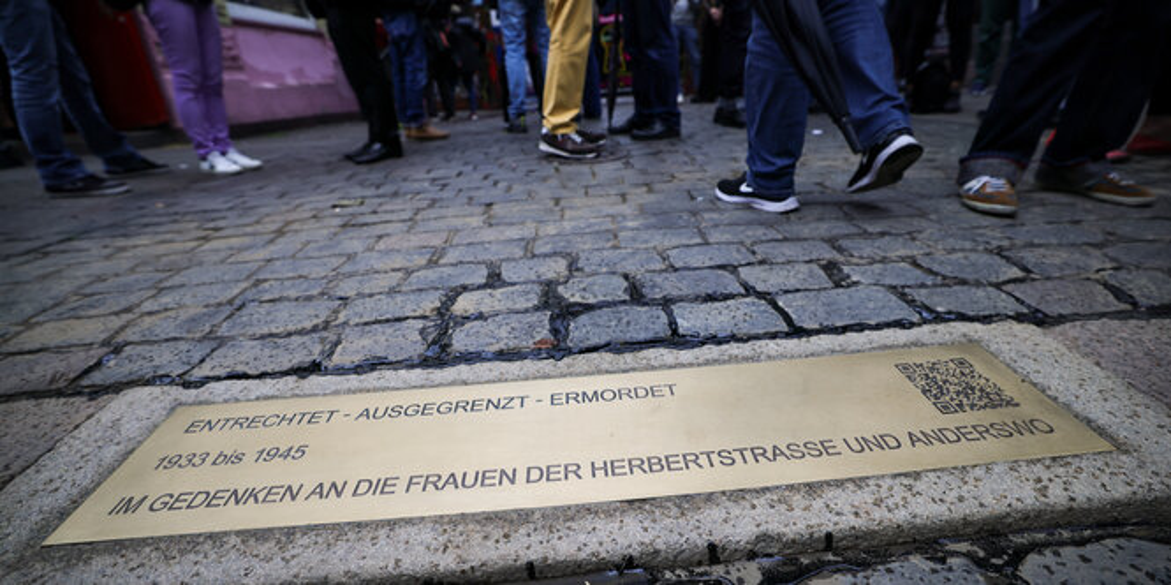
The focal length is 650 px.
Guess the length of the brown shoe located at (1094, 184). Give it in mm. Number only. 251
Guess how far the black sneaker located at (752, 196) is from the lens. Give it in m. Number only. 1.480
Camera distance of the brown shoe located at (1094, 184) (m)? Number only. 1.383
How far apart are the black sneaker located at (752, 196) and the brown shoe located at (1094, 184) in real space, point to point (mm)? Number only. 709
